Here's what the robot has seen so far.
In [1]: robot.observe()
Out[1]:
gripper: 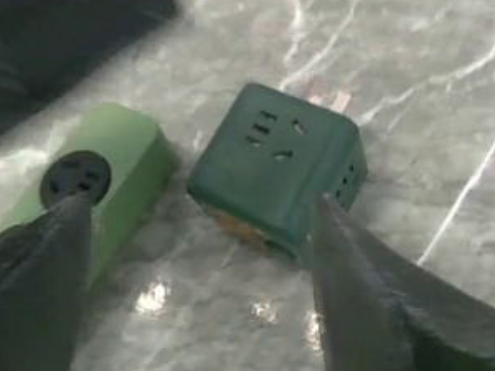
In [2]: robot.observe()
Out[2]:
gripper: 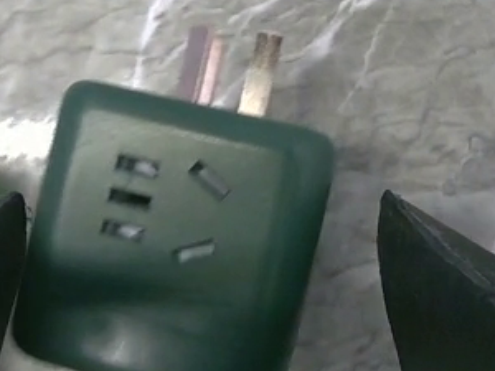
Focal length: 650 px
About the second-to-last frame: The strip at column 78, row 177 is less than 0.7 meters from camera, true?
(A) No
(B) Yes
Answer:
B
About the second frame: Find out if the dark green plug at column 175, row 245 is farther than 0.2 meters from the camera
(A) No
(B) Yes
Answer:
A
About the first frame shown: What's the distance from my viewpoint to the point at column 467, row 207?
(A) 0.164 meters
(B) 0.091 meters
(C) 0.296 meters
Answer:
C
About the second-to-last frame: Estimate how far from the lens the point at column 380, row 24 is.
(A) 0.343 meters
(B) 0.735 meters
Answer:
A
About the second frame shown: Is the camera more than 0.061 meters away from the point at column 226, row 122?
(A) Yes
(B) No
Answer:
A
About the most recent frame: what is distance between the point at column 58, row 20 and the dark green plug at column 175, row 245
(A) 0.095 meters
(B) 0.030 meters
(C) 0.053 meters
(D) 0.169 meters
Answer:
A
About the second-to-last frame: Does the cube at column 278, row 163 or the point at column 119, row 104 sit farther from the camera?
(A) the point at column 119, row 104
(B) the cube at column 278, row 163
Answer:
A
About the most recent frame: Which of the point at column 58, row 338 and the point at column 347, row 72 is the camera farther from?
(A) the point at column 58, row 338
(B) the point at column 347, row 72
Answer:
B
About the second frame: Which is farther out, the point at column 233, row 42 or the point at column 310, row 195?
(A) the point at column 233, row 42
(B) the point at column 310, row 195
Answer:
A
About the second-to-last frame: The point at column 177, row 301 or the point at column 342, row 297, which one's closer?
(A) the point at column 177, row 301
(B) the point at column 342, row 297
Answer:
B
